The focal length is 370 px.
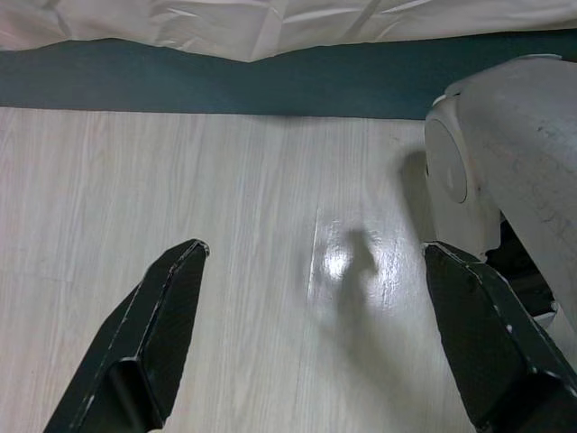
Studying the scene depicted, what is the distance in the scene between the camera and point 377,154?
0.497 m

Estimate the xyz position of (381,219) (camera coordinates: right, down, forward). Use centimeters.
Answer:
(11.9, 0.6, 48.3)

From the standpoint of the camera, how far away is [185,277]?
90 mm

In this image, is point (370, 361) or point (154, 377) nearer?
point (154, 377)

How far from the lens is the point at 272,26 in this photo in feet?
0.987

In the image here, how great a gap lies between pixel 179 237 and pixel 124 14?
0.963 ft

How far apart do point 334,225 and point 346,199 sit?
1.55 inches

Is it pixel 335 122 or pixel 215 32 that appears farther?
pixel 335 122

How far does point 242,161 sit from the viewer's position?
0.536 metres

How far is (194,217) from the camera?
20.94 inches

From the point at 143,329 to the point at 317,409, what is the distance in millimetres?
454

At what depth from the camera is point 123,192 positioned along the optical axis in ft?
1.864

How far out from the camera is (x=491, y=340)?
0.247ft

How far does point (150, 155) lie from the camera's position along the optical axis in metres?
0.565

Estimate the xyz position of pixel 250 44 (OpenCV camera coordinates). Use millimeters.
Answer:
(-37, -151, 325)

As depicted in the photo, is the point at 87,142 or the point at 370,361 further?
the point at 87,142

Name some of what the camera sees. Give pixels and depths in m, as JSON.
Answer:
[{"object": "pale wood-plank floor", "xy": [226, 252], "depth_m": 0.514}]

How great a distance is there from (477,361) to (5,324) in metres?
0.714
